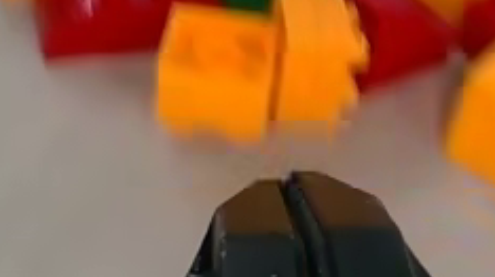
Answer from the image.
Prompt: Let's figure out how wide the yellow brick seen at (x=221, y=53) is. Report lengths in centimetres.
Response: roughly 3.1 cm

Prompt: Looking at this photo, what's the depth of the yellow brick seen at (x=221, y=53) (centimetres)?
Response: roughly 23.1 cm

